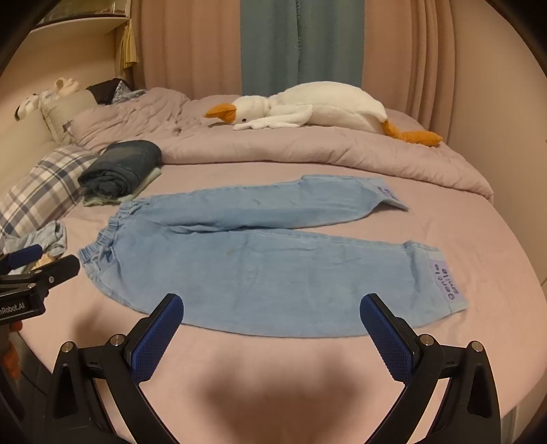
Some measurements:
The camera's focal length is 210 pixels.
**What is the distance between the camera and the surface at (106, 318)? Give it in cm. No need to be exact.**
I'd say 23 cm.

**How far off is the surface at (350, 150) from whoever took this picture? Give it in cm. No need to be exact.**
Close to 53 cm.

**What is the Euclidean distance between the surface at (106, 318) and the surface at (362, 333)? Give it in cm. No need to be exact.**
Roughly 36 cm.

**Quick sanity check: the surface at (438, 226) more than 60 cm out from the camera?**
no

